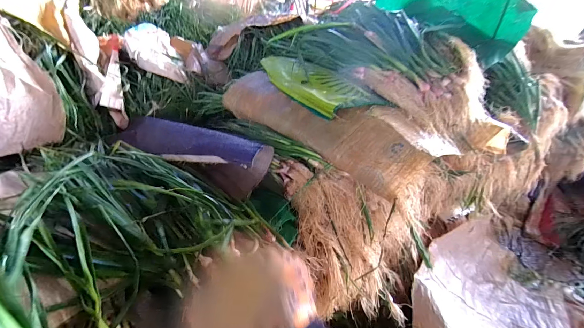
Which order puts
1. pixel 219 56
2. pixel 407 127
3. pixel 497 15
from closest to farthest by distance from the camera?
1. pixel 407 127
2. pixel 497 15
3. pixel 219 56

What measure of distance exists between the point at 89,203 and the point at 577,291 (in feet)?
5.875

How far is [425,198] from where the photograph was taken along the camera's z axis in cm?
67.8

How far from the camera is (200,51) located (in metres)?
1.127

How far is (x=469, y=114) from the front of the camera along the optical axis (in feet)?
1.764

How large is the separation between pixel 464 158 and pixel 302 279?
491 mm

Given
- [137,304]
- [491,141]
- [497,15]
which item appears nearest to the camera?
[137,304]

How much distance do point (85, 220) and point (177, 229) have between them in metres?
0.164

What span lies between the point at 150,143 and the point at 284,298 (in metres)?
0.566

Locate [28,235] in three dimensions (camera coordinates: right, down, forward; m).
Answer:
(-0.420, 0.115, 0.396)

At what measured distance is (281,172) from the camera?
588 mm

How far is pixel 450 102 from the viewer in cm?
54.3

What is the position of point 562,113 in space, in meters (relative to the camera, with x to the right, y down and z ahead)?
(0.875, -0.163, 0.805)

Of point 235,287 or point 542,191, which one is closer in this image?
point 235,287

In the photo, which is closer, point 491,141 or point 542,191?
point 491,141

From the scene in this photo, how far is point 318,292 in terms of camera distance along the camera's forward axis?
539 millimetres

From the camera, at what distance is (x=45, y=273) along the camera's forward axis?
1.264 ft

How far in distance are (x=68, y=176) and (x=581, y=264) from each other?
2.031m

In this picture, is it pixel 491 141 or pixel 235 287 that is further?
pixel 491 141

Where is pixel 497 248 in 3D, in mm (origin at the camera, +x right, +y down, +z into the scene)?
(810, 331, 979)

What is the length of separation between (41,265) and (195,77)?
2.498 ft

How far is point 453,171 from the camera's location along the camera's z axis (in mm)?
554

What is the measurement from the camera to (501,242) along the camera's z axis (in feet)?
3.712
